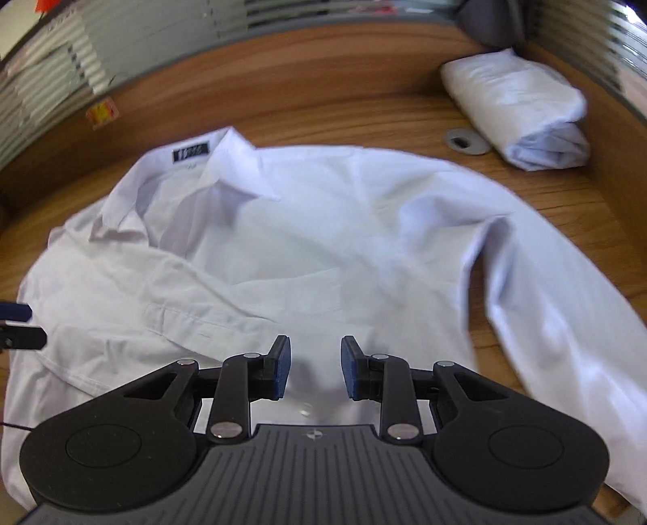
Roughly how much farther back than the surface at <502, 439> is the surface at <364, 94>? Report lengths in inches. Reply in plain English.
From the camera, the surface at <364, 94> is more distant than the surface at <502, 439> by 13.4 in.

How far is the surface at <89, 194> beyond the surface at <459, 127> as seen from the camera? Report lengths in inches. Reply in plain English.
Taking the surface at <459, 127> as the reference, the surface at <89, 194> is farther away by 2.1 in.

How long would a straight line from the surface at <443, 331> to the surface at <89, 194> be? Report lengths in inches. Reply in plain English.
The estimated distance from the surface at <89, 194> to the surface at <443, 331> is 19.5 in.

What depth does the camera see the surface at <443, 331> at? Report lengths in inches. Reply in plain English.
By my estimate, the surface at <443, 331> is 6.4 in from the camera.

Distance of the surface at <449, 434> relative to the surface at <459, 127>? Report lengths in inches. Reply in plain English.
A straight line from the surface at <459, 127> to the surface at <449, 434> would be 14.6 in long.

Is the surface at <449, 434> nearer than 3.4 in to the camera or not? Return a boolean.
True

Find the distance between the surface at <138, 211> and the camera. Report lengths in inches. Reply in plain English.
Seen from the camera, the surface at <138, 211> lies at a depth of 11.5 in.

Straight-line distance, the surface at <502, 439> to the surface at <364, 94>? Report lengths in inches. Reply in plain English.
The segment joining the surface at <502, 439> and the surface at <364, 94> has a length of 17.7 in.

